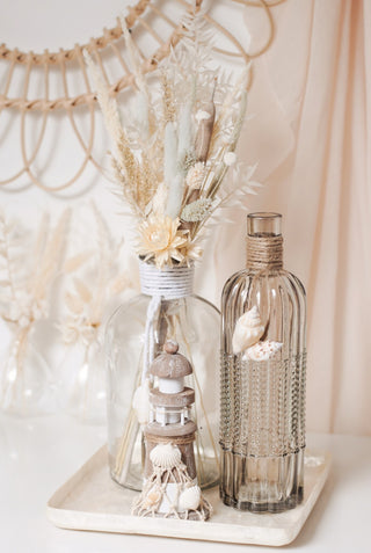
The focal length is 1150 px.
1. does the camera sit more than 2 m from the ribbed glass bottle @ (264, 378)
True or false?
false
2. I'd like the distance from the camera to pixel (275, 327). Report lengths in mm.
around 1030 mm
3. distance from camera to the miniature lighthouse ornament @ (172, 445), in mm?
around 1003 mm
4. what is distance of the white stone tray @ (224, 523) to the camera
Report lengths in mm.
around 1001 mm
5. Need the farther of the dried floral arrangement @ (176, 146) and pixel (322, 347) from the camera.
pixel (322, 347)
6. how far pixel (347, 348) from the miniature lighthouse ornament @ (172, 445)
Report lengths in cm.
around 30.2 cm
